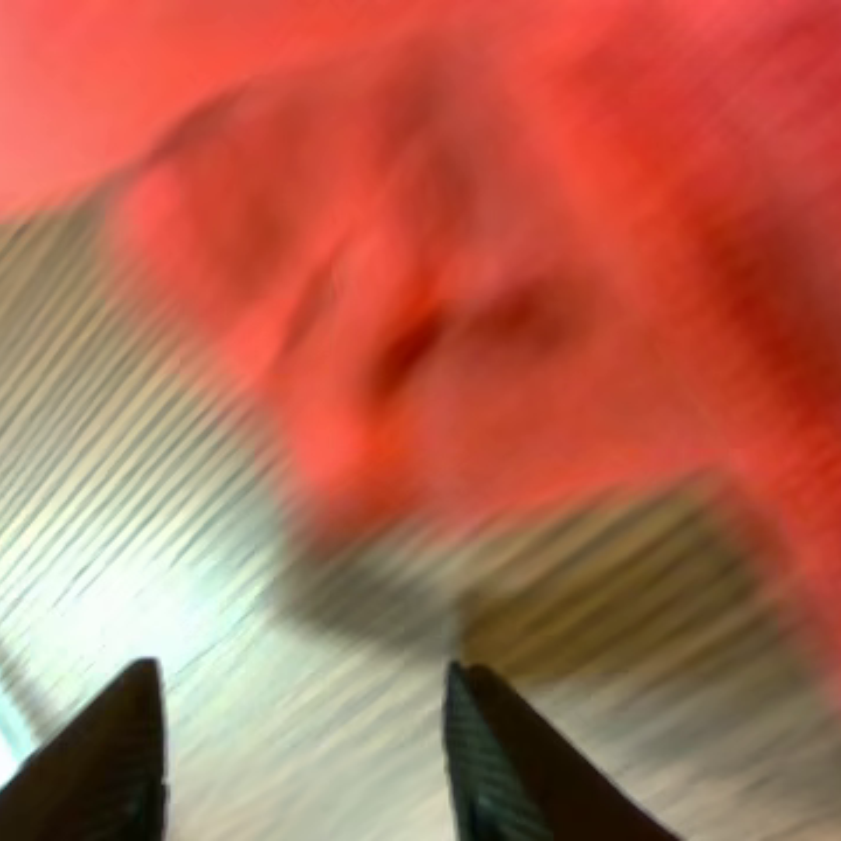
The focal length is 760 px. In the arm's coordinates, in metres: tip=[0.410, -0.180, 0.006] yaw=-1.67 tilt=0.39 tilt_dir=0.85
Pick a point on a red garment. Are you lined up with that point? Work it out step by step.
Red garment: at (559, 349)
Where the gripper would land: (354, 642)
Error right in the image ≈ 0.026 m
Error up in the image ≈ 0.044 m
Image right, in the arm's axes = (cos(yaw), sin(yaw)) = (cos(-1.67), sin(-1.67)) = (-0.099, -0.995)
Image up, in the arm's axes = (-sin(yaw), cos(yaw)) = (0.995, -0.099)
Move = error right × image right + error up × image up = 0.026 × (-0.099, -0.995) + 0.044 × (0.995, -0.099) = (0.041, -0.030) m
Goal = tip + move = (0.410, -0.180) + (0.041, -0.030) = (0.451, -0.210) m
Length of the move = √(0.041² + (-0.030)²) = 0.051 m
Lined up (within 0.02 m)? 0.051 ≥ 0.02, so no
